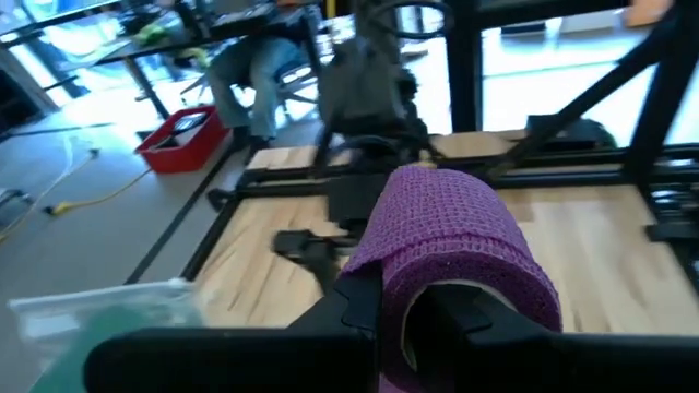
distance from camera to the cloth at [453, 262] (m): 0.08
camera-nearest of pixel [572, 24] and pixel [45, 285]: pixel [45, 285]
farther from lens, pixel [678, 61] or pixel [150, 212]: pixel [150, 212]
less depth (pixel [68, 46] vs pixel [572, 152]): pixel [572, 152]
